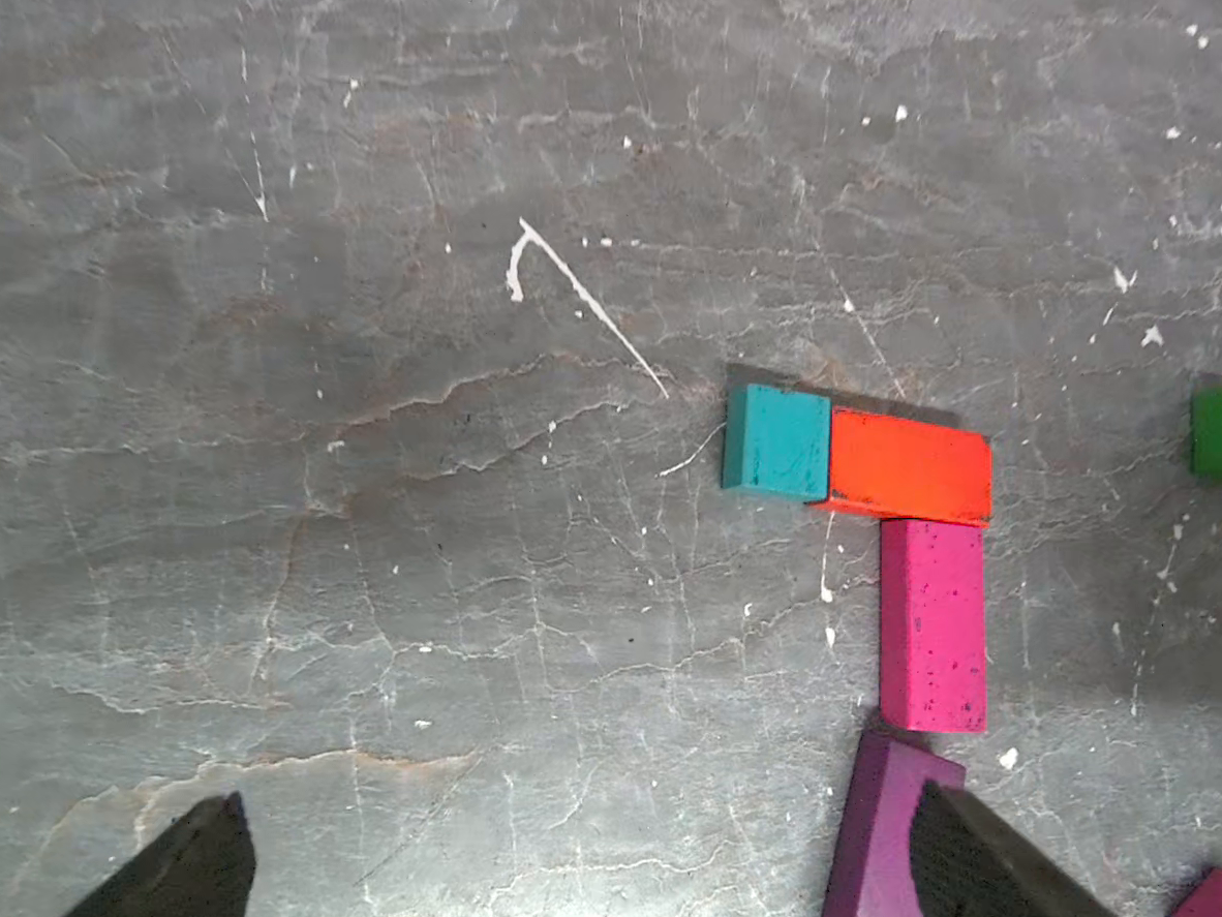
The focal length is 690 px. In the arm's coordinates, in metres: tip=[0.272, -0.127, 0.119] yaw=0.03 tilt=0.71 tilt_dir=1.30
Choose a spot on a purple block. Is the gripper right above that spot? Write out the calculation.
Purple block: pixel (875, 855)
Spot straight below the gripper: (486, 719)
Gap right in the image: about 0.114 m
Gap up in the image: about -0.038 m
Image right, in the arm's axes = (cos(yaw), sin(yaw)) = (cos(0.03), sin(0.03)) = (1.000, 0.030)
Image up, in the arm's axes = (-sin(yaw), cos(yaw)) = (-0.030, 1.000)
Move = gap right * image right + gap up * image up = 0.114 * (1.000, 0.030) + (-0.038) * (-0.030, 1.000) = (0.115, -0.035) m
Target = tip + move = (0.272, -0.127) + (0.115, -0.035) = (0.387, -0.162) m
Length of the move = sqrt(0.115^2 + (-0.035)^2) = 0.120 m
Lined up (within 0.02 m)? 0.120 >= 0.02, so no
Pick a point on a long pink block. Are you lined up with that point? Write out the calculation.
Long pink block: pixel (932, 624)
Spot straight below the gripper: (486, 719)
Gap right in the image: about 0.137 m
Gap up in the image: about 0.024 m
Image right, in the arm's axes = (cos(yaw), sin(yaw)) = (cos(0.03), sin(0.03)) = (1.000, 0.030)
Image up, in the arm's axes = (-sin(yaw), cos(yaw)) = (-0.030, 1.000)
Move = gap right * image right + gap up * image up = 0.137 * (1.000, 0.030) + 0.024 * (-0.030, 1.000) = (0.136, 0.028) m
Target = tip + move = (0.272, -0.127) + (0.136, 0.028) = (0.408, -0.099) m
Length of the move = sqrt(0.136^2 + 0.028^2) = 0.139 m
Lined up (within 0.02 m)? 0.139 >= 0.02, so no
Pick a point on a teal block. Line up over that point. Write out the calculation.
Teal block: pixel (776, 441)
Spot straight below the gripper: (486, 719)
Gap right in the image: about 0.084 m
Gap up in the image: about 0.076 m
Image right, in the arm's axes = (cos(yaw), sin(yaw)) = (cos(0.03), sin(0.03)) = (1.000, 0.030)
Image up, in the arm's axes = (-sin(yaw), cos(yaw)) = (-0.030, 1.000)
Move = gap right * image right + gap up * image up = 0.084 * (1.000, 0.030) + 0.076 * (-0.030, 1.000) = (0.082, 0.079) m
Target = tip + move = (0.272, -0.127) + (0.082, 0.079) = (0.354, -0.048) m
Length of the move = sqrt(0.082^2 + 0.079^2) = 0.114 m
Lined up already (within 0.02 m)? 0.114 >= 0.02, so no
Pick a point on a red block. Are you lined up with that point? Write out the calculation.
Red block: pixel (908, 469)
Spot straight below the gripper: (486, 719)
Gap right in the image: about 0.131 m
Gap up in the image: about 0.069 m
Image right, in the arm's axes = (cos(yaw), sin(yaw)) = (cos(0.03), sin(0.03)) = (1.000, 0.030)
Image up, in the arm's axes = (-sin(yaw), cos(yaw)) = (-0.030, 1.000)
Move = gap right * image right + gap up * image up = 0.131 * (1.000, 0.030) + 0.069 * (-0.030, 1.000) = (0.129, 0.073) m
Target = tip + move = (0.272, -0.127) + (0.129, 0.073) = (0.401, -0.054) m
Length of the move = sqrt(0.129^2 + 0.073^2) = 0.148 m
Lined up (within 0.02 m)? 0.148 >= 0.02, so no
